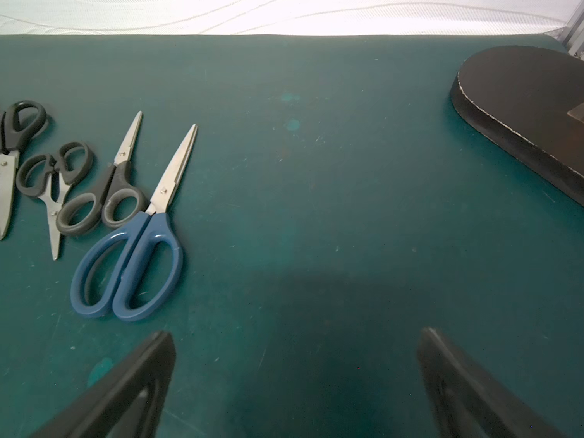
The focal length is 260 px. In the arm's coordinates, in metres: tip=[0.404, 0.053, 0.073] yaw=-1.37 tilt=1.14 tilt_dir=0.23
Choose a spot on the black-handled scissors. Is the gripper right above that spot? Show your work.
Black-handled scissors: pixel (112, 190)
Going straight down, the gripper lands at: (291, 377)
Gap right in the image ≈ -0.151 m
Gap up in the image ≈ 0.122 m
Image right, in the arm's axes = (cos(yaw), sin(yaw)) = (cos(-1.37), sin(-1.37)) = (0.199, -0.980)
Image up, in the arm's axes = (-sin(yaw), cos(yaw)) = (0.980, 0.199)
Move = gap right * image right + gap up * image up = -0.151 * (0.199, -0.980) + 0.122 * (0.980, 0.199) = (0.090, 0.172) m
New position = tip + move = (0.404, 0.053) + (0.090, 0.172) = (0.494, 0.225) m
Distance to move = sqrt(0.090^2 + 0.172^2) = 0.194 m
Lined up (within 0.02 m)? 0.194 >= 0.02, so no
